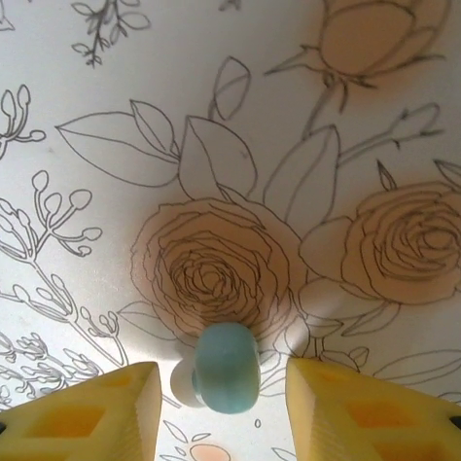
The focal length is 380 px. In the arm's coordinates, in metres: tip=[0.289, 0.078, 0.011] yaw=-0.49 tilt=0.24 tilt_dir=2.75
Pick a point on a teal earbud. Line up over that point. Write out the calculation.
Teal earbud: at (228, 379)
Where the gripper would land: (225, 377)
Error right in the picture ~ 0.002 m
Error up in the picture ~ 0.007 m
Picture right, in the arm's axes = (cos(yaw), sin(yaw)) = (cos(-0.49), sin(-0.49)) = (0.882, -0.471)
Picture up, in the arm's axes = (-sin(yaw), cos(yaw)) = (0.471, 0.882)
Move = error right * picture right + error up * picture up = 0.002 * (0.882, -0.471) + 0.007 * (0.471, 0.882) = (0.005, 0.005) m
New position = tip + move = (0.289, 0.078) + (0.005, 0.005) = (0.294, 0.083) m
Length of the move = sqrt(0.005**2 + 0.005**2) = 0.007 m
Already lined up (within 0.02 m)? 0.007 < 0.02, so yes
